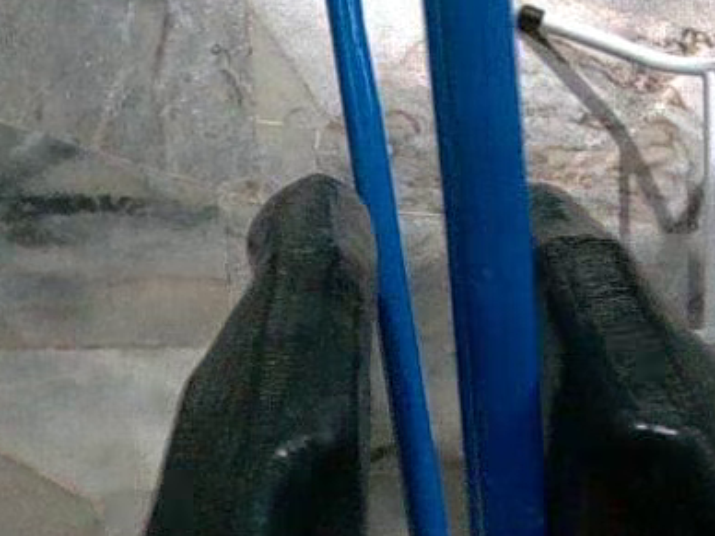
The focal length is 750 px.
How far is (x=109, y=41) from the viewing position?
70.8 centimetres

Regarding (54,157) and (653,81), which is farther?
(653,81)

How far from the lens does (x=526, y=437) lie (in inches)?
2.70

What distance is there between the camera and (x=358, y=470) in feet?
0.21

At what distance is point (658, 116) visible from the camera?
90.4cm

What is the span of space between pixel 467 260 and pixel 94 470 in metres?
0.75

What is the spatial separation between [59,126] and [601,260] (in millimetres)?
714

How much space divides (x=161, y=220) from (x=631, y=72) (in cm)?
58.6

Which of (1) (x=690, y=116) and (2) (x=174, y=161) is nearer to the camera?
(2) (x=174, y=161)

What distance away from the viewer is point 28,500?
2.405 feet

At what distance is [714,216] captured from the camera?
79.5 cm

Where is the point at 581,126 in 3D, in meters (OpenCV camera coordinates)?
(0.270, -0.171, 0.875)

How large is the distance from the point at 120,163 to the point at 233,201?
0.12m

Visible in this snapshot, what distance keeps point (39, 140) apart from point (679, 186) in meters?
0.74

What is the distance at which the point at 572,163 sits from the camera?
874 mm

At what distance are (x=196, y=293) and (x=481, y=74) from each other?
70.5 centimetres

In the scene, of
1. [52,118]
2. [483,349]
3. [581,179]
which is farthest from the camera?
[581,179]

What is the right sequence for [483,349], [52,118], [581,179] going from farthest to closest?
[581,179] > [52,118] > [483,349]

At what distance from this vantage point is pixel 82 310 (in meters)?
0.72

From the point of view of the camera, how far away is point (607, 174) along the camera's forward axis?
889 millimetres

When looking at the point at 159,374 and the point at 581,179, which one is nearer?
the point at 159,374

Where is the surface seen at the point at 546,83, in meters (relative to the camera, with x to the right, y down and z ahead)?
(0.224, -0.218, 0.857)

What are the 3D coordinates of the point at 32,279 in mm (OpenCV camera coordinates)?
(-309, 10, 710)
